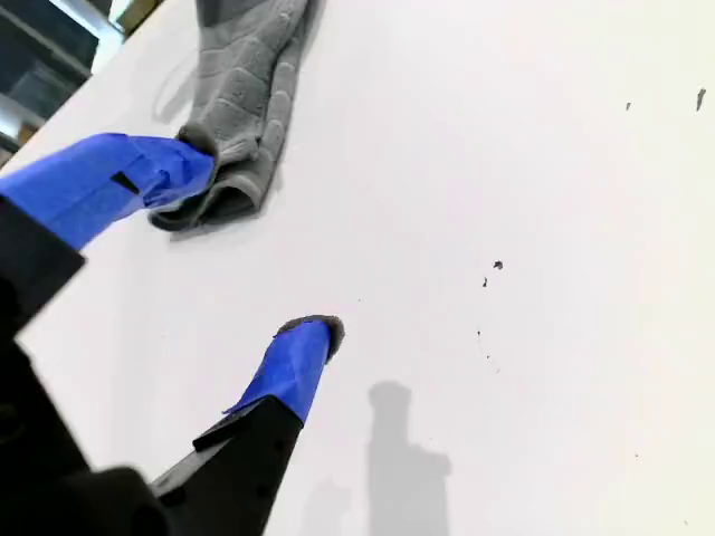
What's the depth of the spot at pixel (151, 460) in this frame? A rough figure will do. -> 0.25 meters
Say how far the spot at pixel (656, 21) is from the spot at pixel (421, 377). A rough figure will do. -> 0.16 meters
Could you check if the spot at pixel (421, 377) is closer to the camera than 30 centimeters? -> Yes
